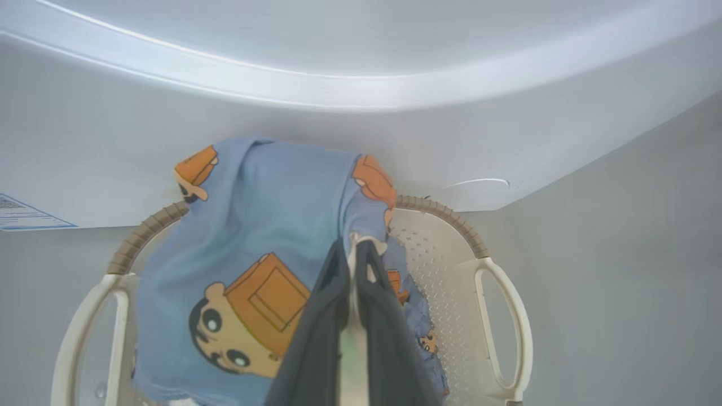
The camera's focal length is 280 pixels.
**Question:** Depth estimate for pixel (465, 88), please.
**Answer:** 16.8 centimeters or so.

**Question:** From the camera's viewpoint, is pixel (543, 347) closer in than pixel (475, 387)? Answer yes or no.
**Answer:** no

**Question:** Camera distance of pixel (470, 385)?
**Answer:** Its depth is about 23.6 centimeters.

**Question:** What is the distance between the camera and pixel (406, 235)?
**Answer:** It's about 28.4 centimeters away.

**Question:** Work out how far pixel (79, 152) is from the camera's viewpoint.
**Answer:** About 15.2 centimeters.

